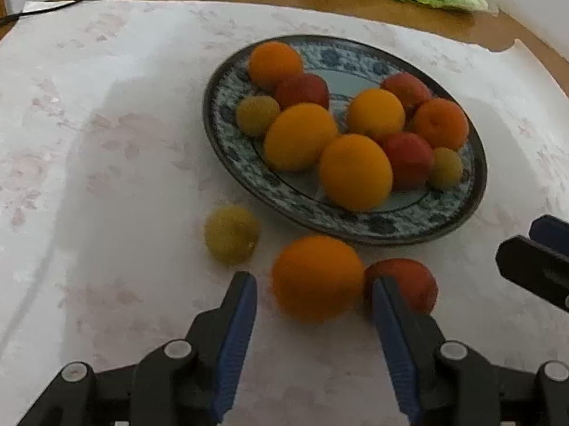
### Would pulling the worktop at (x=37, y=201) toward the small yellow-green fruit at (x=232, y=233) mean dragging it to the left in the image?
no

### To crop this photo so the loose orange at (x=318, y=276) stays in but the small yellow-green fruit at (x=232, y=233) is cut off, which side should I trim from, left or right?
left

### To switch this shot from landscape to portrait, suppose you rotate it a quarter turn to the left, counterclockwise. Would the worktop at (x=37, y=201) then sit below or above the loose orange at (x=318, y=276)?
below

